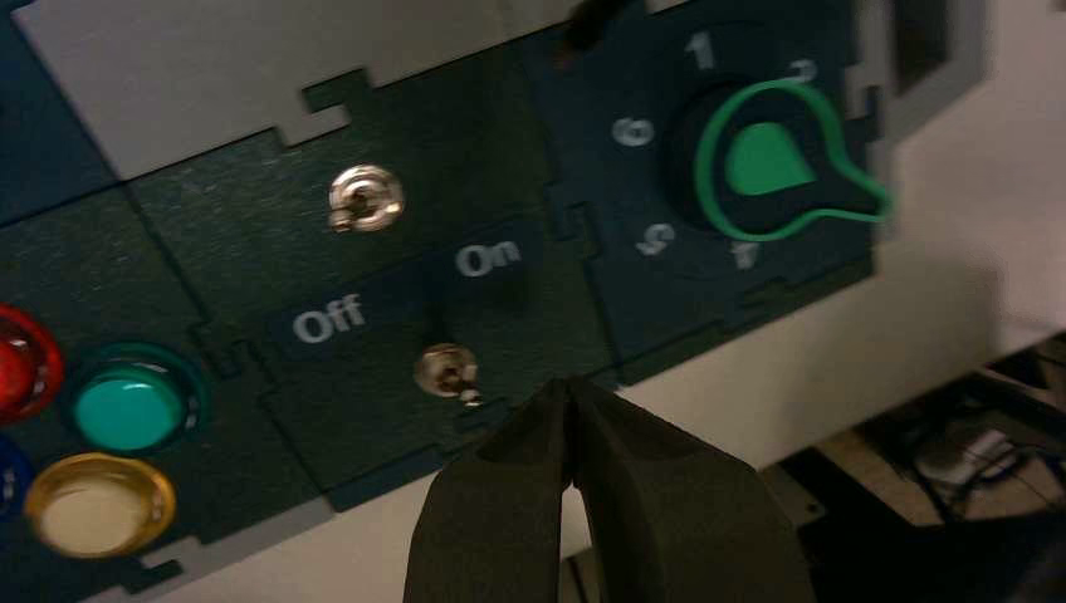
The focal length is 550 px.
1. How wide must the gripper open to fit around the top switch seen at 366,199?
0.7 inches
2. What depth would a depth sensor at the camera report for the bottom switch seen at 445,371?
6.3 inches
